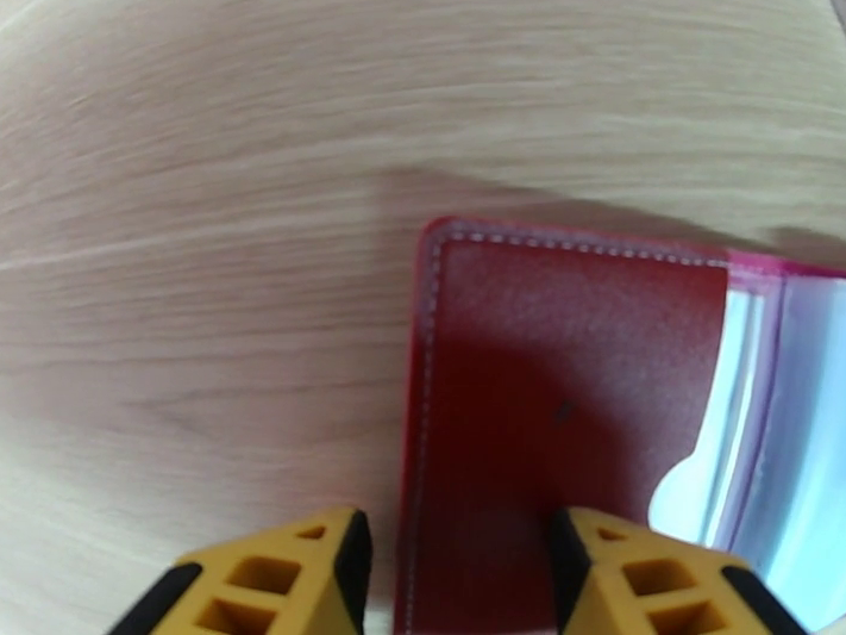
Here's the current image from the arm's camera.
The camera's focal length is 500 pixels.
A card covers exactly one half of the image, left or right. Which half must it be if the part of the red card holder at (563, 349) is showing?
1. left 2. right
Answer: 1.
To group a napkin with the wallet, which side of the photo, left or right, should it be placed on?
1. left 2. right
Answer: 2.
